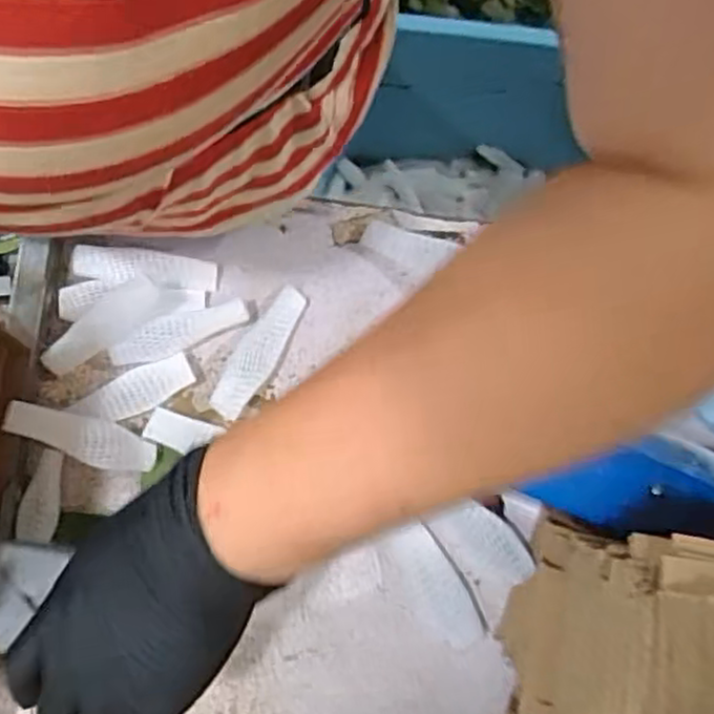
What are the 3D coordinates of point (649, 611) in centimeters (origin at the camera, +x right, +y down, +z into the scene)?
(11.4, 10.1, 31.8)

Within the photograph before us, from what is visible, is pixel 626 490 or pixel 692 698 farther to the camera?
pixel 626 490

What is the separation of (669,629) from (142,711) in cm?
19.5

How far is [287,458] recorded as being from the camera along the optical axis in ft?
0.808

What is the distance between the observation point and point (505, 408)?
8.72 inches

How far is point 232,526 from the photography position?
9.98 inches

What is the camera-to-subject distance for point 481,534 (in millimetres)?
475

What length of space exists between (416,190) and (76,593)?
3.922ft

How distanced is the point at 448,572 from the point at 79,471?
231 millimetres

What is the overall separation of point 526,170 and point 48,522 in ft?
3.595

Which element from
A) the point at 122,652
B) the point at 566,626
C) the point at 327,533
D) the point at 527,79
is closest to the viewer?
the point at 327,533

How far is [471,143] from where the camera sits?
139.9 centimetres

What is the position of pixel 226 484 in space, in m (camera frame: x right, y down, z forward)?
(-0.045, 0.044, 0.256)

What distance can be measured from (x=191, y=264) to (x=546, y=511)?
0.268m

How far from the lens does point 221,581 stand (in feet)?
0.853

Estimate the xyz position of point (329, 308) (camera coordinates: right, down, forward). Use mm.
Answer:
(-19, -31, 487)

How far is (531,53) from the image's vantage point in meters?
1.354

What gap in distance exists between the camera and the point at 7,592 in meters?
0.337

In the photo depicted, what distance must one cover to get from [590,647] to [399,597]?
0.126 metres

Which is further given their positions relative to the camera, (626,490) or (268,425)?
(626,490)

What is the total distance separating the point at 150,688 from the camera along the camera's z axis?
0.277m

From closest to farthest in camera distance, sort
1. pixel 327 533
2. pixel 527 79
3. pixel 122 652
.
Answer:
1. pixel 327 533
2. pixel 122 652
3. pixel 527 79
